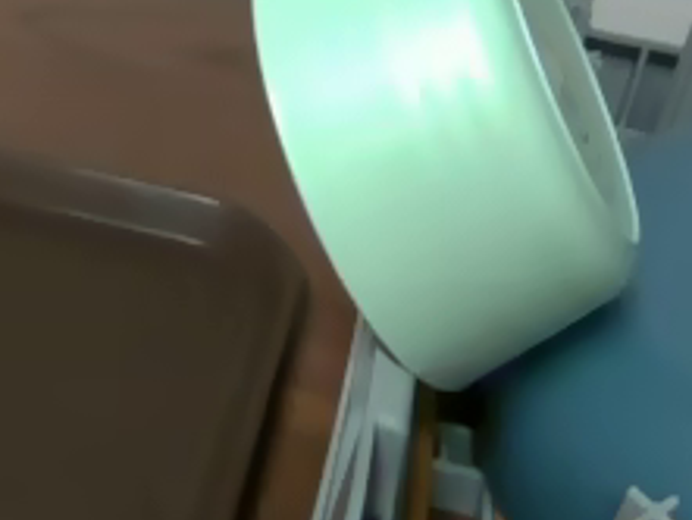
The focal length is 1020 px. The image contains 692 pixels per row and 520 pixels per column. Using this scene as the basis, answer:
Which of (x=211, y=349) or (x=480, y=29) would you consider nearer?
(x=480, y=29)

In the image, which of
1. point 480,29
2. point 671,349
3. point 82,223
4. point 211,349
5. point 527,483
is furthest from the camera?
point 82,223

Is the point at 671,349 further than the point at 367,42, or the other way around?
the point at 671,349

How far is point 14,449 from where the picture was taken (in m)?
0.30

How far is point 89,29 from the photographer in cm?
52.4

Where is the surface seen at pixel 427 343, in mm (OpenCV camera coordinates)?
(17, 17, 222)

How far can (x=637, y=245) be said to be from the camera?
0.25 m

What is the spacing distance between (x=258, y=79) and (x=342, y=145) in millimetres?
312

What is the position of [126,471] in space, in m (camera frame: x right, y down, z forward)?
(-0.064, 0.061, 0.304)

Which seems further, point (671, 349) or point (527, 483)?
point (527, 483)

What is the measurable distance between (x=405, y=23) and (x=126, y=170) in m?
0.25

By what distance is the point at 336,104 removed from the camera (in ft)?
0.68

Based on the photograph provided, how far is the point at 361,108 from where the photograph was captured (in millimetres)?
206

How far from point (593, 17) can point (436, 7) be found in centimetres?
29.7

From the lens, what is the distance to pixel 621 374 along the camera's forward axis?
24.2cm

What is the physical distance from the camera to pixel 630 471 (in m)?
0.24

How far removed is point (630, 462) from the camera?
0.777ft

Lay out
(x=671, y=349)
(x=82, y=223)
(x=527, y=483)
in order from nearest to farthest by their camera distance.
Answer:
1. (x=671, y=349)
2. (x=527, y=483)
3. (x=82, y=223)

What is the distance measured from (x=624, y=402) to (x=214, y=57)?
340 mm

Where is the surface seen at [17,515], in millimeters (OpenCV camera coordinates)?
(-91, 69, 286)

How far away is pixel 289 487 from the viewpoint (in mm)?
312

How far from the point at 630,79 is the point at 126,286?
0.26 metres

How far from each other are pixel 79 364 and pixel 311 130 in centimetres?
16.1
